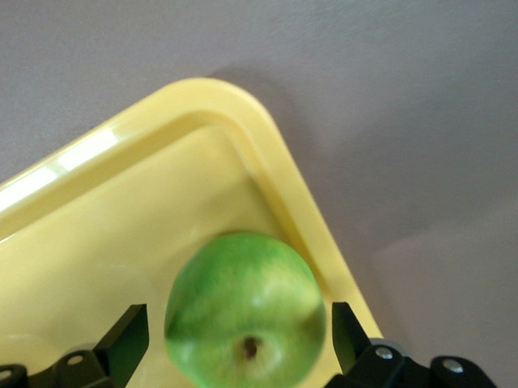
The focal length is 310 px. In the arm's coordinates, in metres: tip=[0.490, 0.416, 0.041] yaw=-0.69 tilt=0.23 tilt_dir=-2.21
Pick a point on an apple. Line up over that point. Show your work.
Apple: at (245, 314)
Where the gripper would land: (240, 309)
Error right in the picture ≈ 0.004 m
Error up in the picture ≈ 0.019 m
Picture right, in the arm's axes = (cos(yaw), sin(yaw)) = (cos(-0.69), sin(-0.69)) = (0.771, -0.637)
Picture up, in the arm's axes = (-sin(yaw), cos(yaw)) = (0.637, 0.771)
Move = error right × picture right + error up × picture up = 0.004 × (0.771, -0.637) + 0.019 × (0.637, 0.771) = (0.015, 0.012) m
Goal = tip + move = (0.490, 0.416) + (0.015, 0.012) = (0.505, 0.428) m
Distance to move = √(0.015² + 0.012²) = 0.019 m
Lined up already (within 0.02 m)? 0.019 < 0.02, so yes
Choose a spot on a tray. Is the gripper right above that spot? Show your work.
Tray: at (103, 221)
Where the gripper would land: (240, 309)
Error right in the picture ≈ -0.081 m
Error up in the picture ≈ 0.035 m
Picture right, in the arm's axes = (cos(yaw), sin(yaw)) = (cos(-0.69), sin(-0.69)) = (0.771, -0.637)
Picture up, in the arm's axes = (-sin(yaw), cos(yaw)) = (0.637, 0.771)
Move = error right × picture right + error up × picture up = -0.081 × (0.771, -0.637) + 0.035 × (0.637, 0.771) = (-0.040, 0.079) m
Goal = tip + move = (0.490, 0.416) + (-0.040, 0.079) = (0.450, 0.495) m
Distance to move = √((-0.040)² + 0.079²) = 0.089 m
Lined up (within 0.02 m)? 0.089 ≥ 0.02, so no
